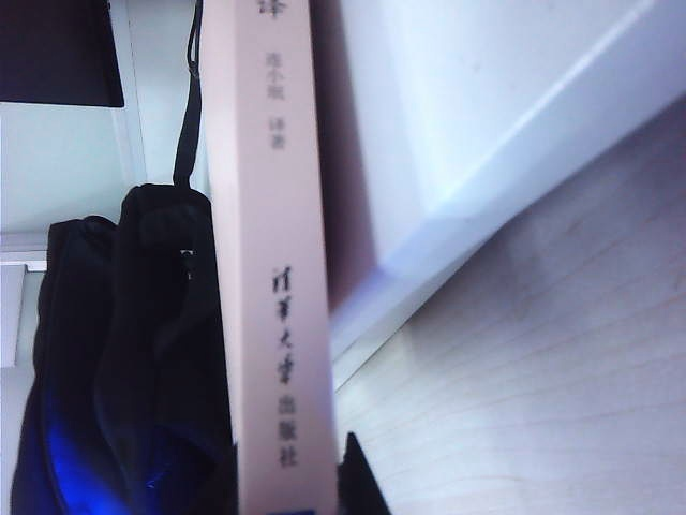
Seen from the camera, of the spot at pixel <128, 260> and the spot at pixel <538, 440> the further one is the spot at pixel <128, 260>.
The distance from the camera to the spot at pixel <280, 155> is 8 centimetres.
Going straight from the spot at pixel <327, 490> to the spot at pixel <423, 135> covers 6 centimetres.
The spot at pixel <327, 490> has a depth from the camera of 7 centimetres.
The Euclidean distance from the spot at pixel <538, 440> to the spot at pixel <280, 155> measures 11 centimetres.
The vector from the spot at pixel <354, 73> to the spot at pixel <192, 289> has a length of 29 centimetres.
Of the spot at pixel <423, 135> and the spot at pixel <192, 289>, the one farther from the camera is the spot at pixel <192, 289>.
